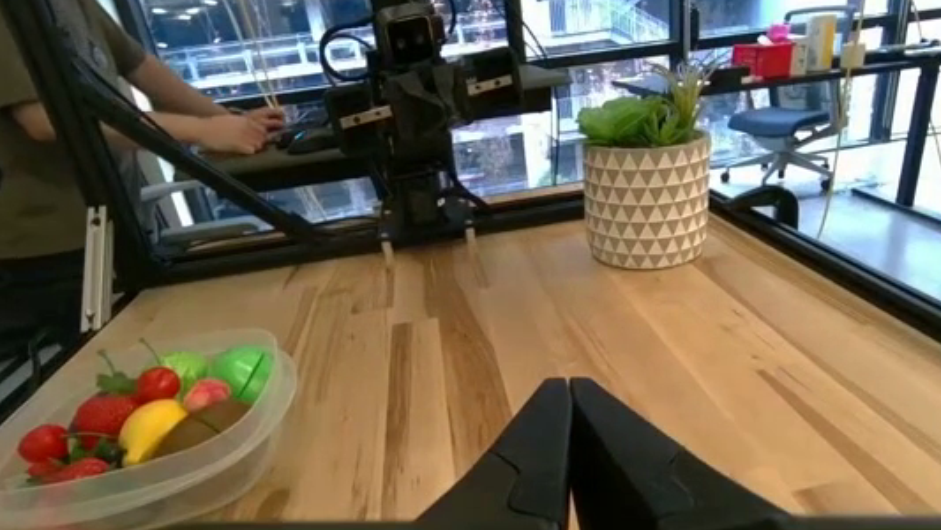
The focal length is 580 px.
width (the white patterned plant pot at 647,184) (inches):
5
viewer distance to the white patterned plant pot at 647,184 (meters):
0.56
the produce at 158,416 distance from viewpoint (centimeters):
35
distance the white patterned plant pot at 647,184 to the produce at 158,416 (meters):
0.45
